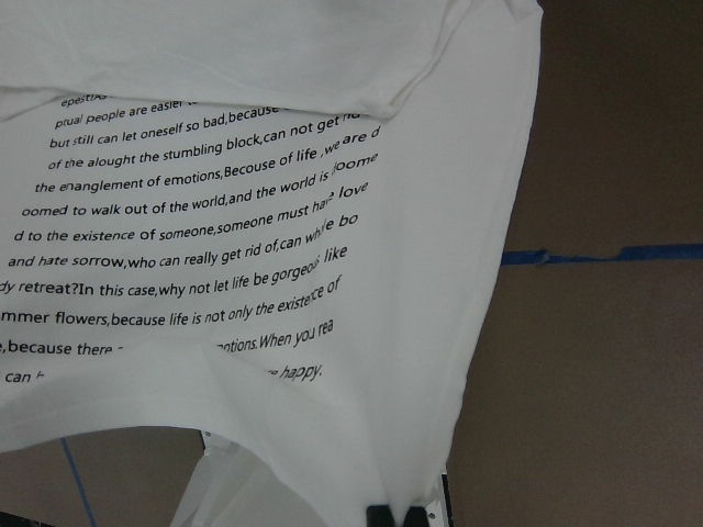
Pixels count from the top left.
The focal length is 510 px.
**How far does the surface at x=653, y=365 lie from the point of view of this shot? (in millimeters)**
357

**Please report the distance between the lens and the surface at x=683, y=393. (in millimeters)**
356

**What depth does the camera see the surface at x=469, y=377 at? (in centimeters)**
41.5

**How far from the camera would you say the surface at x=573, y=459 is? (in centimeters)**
40.3

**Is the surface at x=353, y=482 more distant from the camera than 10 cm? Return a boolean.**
True

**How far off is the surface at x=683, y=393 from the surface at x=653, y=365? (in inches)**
1.1

